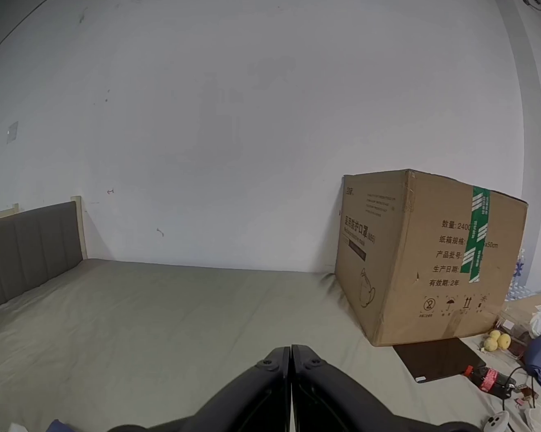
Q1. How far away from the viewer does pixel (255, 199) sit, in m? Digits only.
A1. 1.121

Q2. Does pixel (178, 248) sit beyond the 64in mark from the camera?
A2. no

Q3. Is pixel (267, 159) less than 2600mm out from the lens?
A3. yes

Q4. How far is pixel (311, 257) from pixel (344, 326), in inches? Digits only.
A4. 20.1

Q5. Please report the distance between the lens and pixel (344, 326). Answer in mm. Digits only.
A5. 660

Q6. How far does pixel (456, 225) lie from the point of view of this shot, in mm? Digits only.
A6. 484

